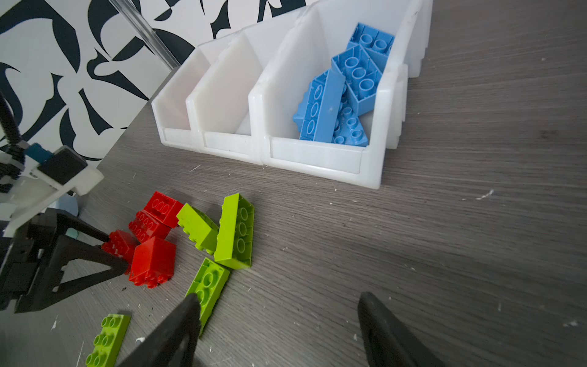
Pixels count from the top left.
**If someone meant to list the blue brick @ [353, 63] and the small green brick @ [211, 278] from right to left but mistakenly went left to right, which would they name first, the blue brick @ [353, 63] or the small green brick @ [211, 278]?**
The small green brick

**Which way would a fan aimed from the small green brick @ [211, 278] at the blue brick @ [353, 63] push the air, right or left as seen by the camera?**
Right

